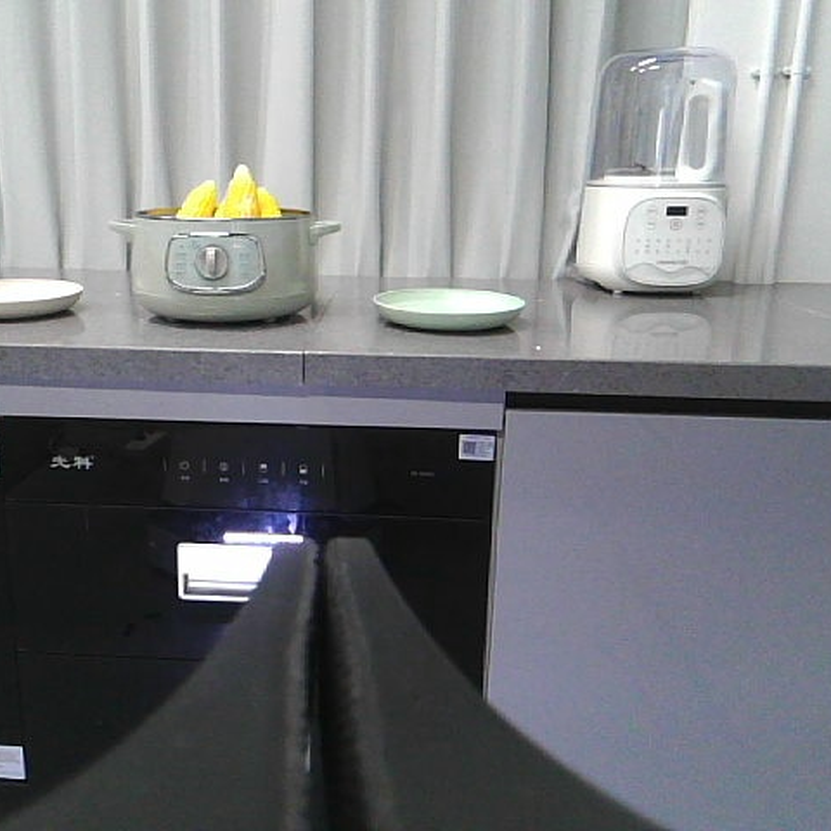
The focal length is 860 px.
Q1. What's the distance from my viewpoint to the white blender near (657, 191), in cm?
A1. 128.5 centimetres.

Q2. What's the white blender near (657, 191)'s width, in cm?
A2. 20.6 centimetres.

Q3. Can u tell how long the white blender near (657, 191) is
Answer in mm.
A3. 363 millimetres.

